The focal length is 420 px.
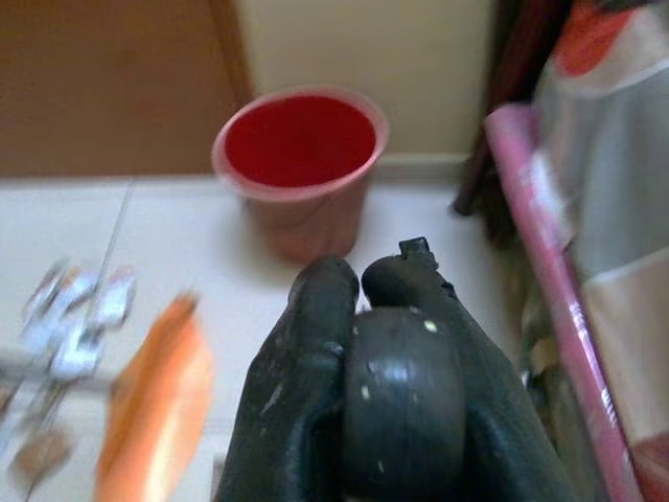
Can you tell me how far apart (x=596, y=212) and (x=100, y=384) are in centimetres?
86.8

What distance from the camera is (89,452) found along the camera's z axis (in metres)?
0.750

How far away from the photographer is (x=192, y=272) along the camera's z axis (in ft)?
3.045

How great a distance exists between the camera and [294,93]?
2.710 ft

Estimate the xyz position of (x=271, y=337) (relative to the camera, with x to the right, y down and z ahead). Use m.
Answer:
(-0.011, 0.016, 0.072)

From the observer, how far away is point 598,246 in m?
0.485

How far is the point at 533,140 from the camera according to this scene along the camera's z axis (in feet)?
2.165

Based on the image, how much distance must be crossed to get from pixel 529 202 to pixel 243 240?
60.9 cm

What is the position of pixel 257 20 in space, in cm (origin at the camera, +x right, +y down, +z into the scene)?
(-14.1, -39.6, 74.9)

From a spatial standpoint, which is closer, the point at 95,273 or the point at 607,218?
the point at 607,218

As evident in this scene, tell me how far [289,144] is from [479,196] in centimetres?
43.3

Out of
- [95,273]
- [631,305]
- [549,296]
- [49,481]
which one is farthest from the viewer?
[95,273]

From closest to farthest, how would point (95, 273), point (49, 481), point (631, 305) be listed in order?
point (631, 305) → point (49, 481) → point (95, 273)

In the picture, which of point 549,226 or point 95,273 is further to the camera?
point 95,273

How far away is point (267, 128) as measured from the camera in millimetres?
849

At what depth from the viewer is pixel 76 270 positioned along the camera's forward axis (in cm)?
92.9

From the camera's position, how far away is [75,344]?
0.829 meters

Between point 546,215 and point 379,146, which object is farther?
point 379,146

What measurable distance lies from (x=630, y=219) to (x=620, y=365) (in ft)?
0.507

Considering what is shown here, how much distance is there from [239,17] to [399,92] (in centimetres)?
33.2

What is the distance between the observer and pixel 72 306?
2.896 feet

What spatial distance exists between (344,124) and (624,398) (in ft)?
2.112

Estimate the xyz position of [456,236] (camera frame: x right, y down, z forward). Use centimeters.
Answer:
(26.9, -1.8, 96.5)
